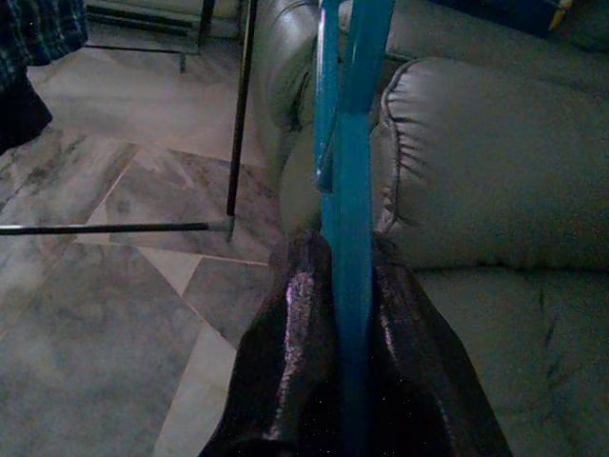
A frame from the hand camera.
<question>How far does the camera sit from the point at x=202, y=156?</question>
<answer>96.2 centimetres</answer>
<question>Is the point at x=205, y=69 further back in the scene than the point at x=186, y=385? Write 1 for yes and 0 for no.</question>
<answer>1</answer>
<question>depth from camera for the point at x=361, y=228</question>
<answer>7.3 centimetres</answer>
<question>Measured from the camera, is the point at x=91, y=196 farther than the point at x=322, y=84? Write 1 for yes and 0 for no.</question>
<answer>1</answer>
